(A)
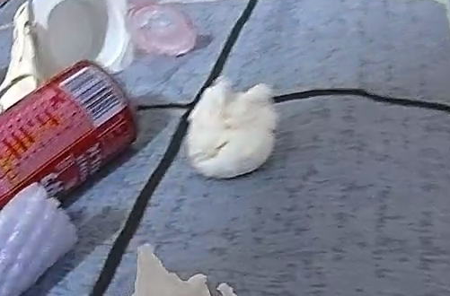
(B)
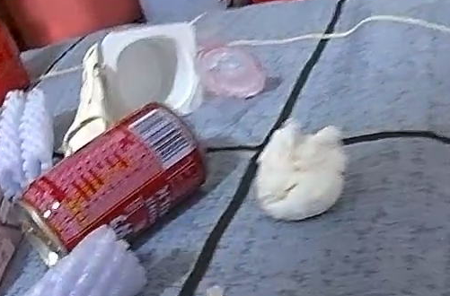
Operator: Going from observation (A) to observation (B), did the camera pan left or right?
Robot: left
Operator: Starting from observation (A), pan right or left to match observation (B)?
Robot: left
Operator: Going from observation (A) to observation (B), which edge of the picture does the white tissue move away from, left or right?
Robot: left
